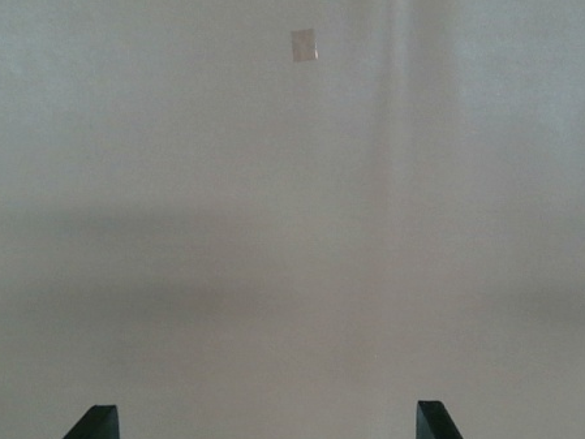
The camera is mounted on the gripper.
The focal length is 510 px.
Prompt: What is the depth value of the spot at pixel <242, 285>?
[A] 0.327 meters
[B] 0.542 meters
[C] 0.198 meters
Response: [B] 0.542 meters

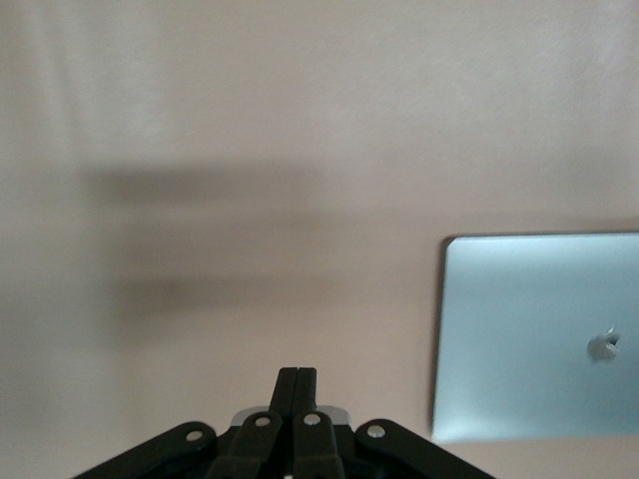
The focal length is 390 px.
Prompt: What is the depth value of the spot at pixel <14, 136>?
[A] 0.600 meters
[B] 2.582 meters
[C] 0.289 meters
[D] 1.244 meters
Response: [C] 0.289 meters

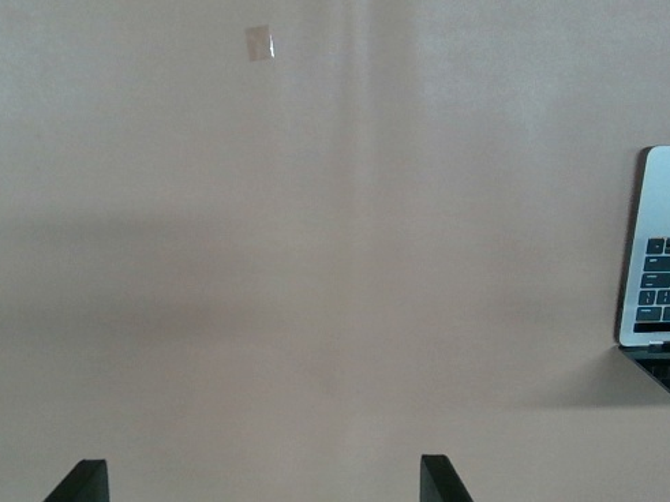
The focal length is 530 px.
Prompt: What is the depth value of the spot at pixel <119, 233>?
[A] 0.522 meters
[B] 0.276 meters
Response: [A] 0.522 meters

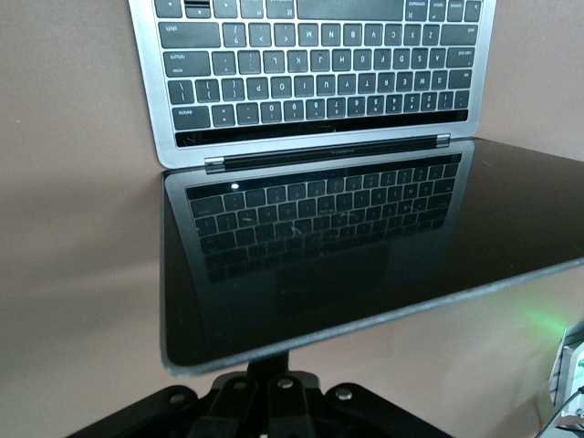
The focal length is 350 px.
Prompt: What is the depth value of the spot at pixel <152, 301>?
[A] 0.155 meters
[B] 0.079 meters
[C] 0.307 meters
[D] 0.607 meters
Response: [C] 0.307 meters

